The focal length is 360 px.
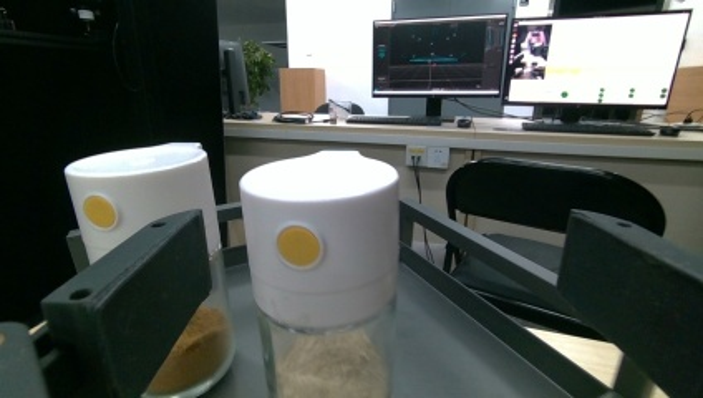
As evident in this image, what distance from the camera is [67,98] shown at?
126.5 cm

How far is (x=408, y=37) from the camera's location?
5.531 feet

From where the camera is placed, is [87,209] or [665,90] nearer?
[87,209]

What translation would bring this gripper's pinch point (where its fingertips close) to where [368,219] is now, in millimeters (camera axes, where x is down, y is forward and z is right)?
(1, 20, -2)

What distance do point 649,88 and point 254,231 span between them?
1751mm

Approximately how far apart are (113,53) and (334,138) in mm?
899

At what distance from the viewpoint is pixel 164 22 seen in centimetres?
133.8

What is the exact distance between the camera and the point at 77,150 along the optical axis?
1318 mm

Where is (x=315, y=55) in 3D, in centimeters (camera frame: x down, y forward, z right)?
(-158.0, 396.7, -37.7)

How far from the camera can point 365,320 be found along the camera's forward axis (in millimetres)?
143

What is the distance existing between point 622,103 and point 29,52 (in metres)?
2.108

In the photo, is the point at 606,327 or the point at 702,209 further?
the point at 702,209

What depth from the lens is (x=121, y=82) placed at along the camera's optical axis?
1.386m

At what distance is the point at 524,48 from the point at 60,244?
196.2 centimetres

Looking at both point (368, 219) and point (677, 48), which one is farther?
point (677, 48)

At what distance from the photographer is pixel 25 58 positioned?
113.7cm

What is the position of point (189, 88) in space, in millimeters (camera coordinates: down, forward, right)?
(-426, 1388, -618)

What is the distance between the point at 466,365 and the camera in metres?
0.242

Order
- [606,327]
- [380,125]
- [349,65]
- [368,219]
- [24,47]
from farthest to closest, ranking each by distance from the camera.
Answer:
1. [349,65]
2. [380,125]
3. [24,47]
4. [368,219]
5. [606,327]

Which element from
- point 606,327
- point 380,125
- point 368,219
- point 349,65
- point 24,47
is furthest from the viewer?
point 349,65

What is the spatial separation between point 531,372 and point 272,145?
1.560 m

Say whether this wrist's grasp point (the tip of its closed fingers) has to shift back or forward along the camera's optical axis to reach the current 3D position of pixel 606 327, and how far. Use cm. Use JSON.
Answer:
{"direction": "back", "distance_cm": 3.2}

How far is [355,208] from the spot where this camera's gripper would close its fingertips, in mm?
17

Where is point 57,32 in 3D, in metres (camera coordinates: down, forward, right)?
(-0.579, 1.245, -1.016)

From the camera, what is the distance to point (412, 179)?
1.539 meters

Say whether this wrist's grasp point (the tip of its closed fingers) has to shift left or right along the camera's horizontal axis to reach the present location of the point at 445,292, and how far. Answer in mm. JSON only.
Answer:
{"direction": "right", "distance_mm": 73}

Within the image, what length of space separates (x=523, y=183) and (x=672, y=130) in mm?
946
